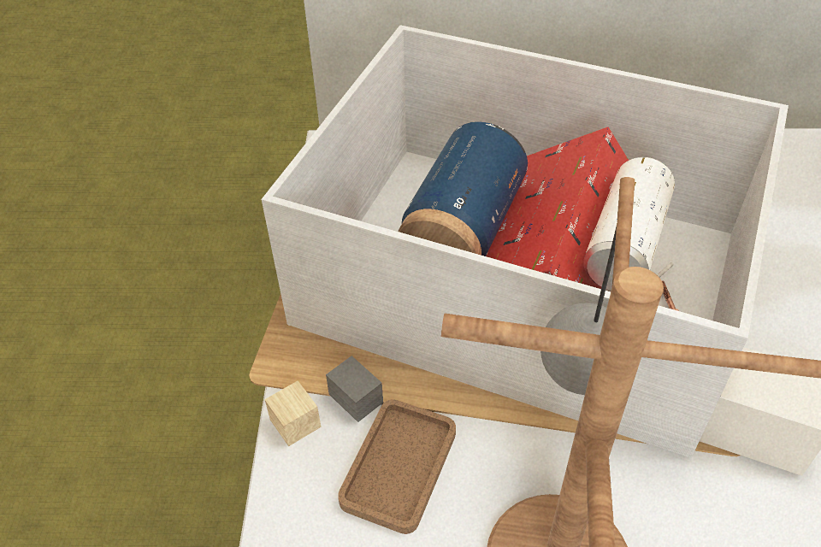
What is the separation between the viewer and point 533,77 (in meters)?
0.845

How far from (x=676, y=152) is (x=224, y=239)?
5.192 feet

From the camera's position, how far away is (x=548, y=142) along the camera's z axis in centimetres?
89.6

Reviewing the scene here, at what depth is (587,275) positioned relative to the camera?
2.258 ft

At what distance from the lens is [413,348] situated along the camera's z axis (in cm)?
75.4

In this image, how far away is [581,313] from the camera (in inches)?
22.38

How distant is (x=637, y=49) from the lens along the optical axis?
3.655 feet

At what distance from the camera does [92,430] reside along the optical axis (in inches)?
71.28

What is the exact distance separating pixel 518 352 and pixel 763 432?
0.694 ft

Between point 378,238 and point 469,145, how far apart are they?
0.137 meters

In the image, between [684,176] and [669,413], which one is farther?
[684,176]

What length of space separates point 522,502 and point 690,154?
406mm

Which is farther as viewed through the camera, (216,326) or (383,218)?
(216,326)

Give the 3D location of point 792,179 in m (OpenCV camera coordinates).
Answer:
(0.450, -0.110, 0.951)

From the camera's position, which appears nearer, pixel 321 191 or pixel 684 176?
pixel 321 191

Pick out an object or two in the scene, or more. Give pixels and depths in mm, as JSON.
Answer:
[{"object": "block", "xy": [293, 413], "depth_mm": 705}, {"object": "tray", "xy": [398, 467], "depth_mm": 703}]

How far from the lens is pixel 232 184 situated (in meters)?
2.368

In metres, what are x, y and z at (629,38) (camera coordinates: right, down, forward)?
(0.299, -0.320, 1.102)
